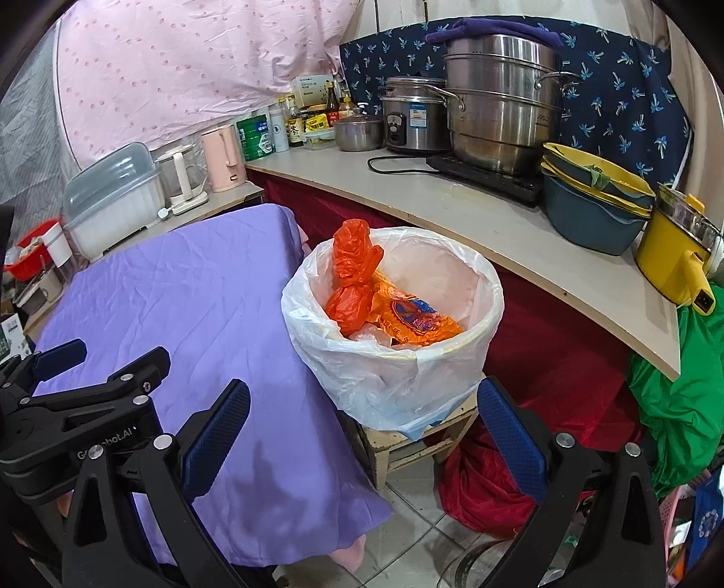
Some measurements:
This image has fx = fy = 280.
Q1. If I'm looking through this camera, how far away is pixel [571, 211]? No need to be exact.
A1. Somewhere near 34 centimeters.

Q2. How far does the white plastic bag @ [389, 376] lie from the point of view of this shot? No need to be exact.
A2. Its depth is about 28 centimeters.

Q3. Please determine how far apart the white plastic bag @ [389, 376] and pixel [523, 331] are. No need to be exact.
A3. My estimate is 33 centimeters.

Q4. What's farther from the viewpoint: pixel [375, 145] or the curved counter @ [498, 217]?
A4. Pixel [375, 145] sits farther back.

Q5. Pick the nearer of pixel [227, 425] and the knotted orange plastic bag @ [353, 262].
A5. Pretty sure it's pixel [227, 425].

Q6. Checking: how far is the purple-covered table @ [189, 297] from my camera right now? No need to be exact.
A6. Roughly 38 centimeters from the viewpoint.

